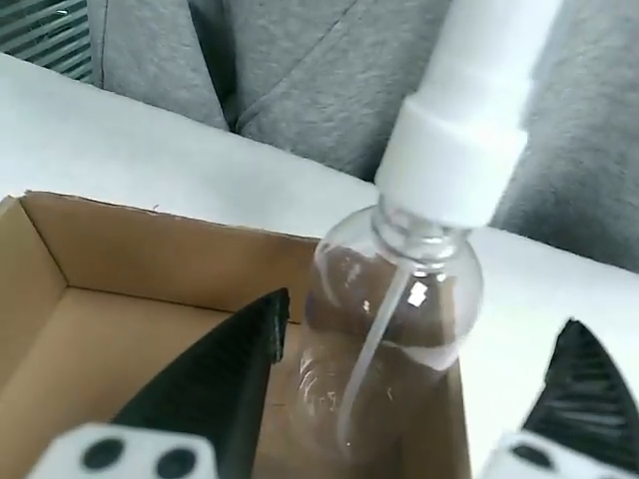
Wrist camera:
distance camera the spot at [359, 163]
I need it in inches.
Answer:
The spot at [359, 163] sits about 9.8 in away.
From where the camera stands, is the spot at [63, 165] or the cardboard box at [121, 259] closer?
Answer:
Should be the cardboard box at [121, 259].
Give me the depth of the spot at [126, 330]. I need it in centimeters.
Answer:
That's 18.0 cm.
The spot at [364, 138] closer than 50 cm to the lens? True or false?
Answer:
true
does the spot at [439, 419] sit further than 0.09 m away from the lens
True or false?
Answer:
true
